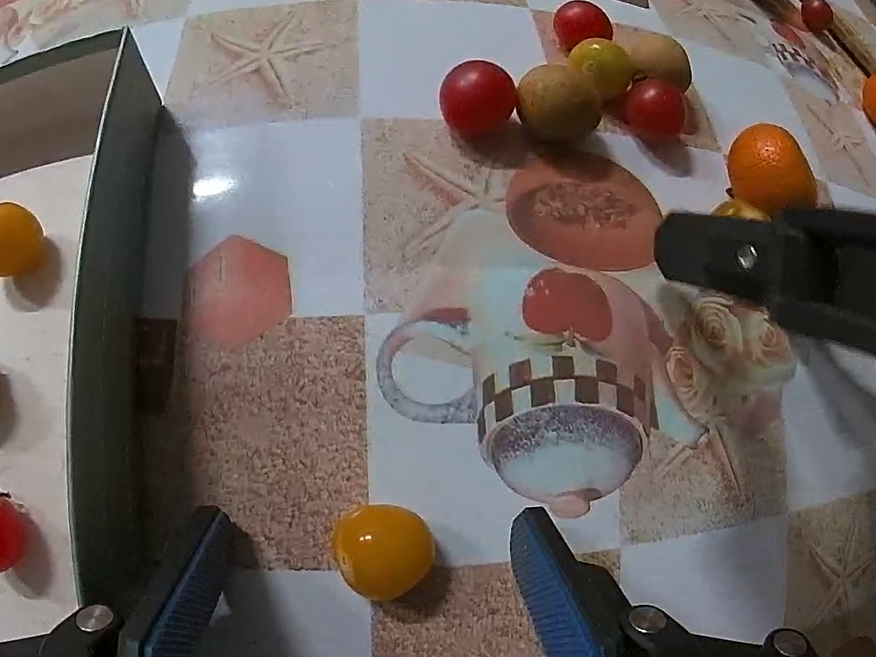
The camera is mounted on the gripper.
The real width of the yellow cherry tomato at (380,543) is roughly 0.8 in.
In this photo, of the red tomato at (479,94) and the yellow cherry tomato at (380,543), the more distant one is the red tomato.
The red tomato at (479,94) and the yellow cherry tomato at (380,543) are 4.7 in apart.
